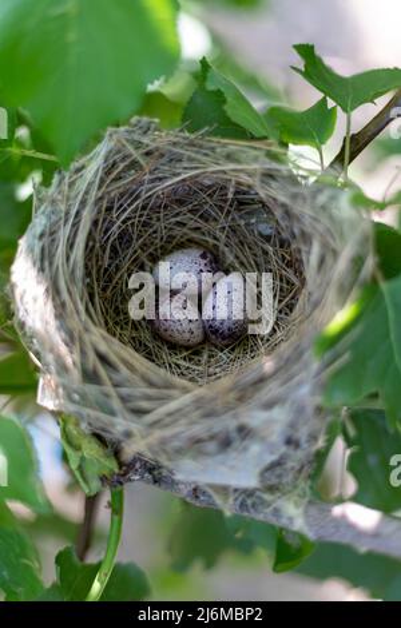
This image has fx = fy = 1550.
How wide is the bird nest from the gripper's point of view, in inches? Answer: 3.4 inches
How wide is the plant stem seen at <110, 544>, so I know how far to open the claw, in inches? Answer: 0.1 inches
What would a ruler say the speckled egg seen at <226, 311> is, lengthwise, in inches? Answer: 0.8 inches
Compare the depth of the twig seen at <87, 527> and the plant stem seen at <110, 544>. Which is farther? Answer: The twig
